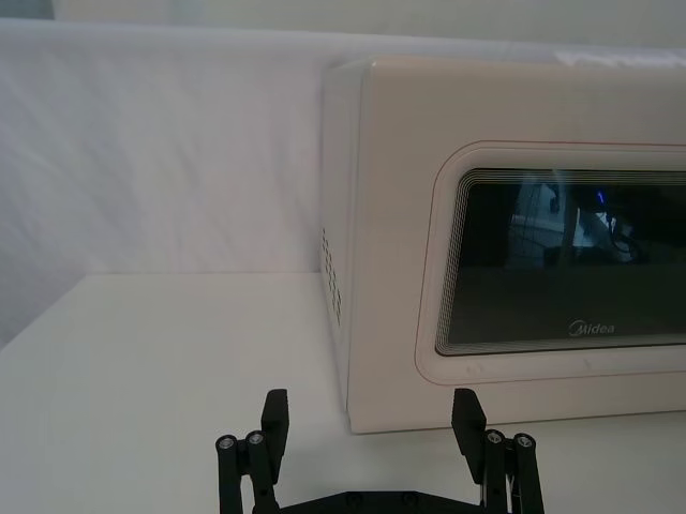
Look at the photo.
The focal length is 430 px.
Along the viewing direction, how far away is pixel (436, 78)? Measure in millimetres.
199 mm, roughly.
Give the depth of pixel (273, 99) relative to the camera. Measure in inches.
Pixel (273, 99) sits about 18.7 in away.
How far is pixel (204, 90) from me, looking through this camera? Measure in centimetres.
Roughly 46.4 cm.
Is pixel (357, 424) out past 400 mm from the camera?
No.
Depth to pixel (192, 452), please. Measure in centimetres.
It's about 27.6 cm away.
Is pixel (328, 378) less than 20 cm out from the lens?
No.
